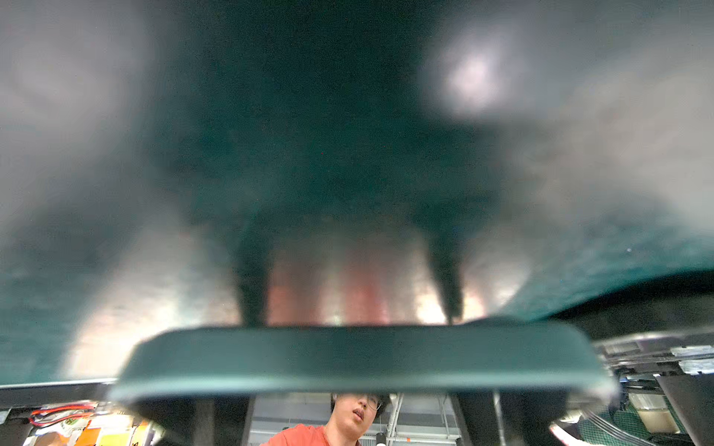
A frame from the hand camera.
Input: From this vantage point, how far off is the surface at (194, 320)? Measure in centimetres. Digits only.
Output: 5.7
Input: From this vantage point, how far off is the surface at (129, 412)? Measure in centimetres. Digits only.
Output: 5.1
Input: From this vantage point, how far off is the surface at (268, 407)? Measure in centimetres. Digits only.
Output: 8.3
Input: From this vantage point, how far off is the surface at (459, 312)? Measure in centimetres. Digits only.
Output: 6.3
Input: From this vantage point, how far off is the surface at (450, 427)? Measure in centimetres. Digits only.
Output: 8.0
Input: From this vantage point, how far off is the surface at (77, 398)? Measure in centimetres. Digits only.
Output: 17.0
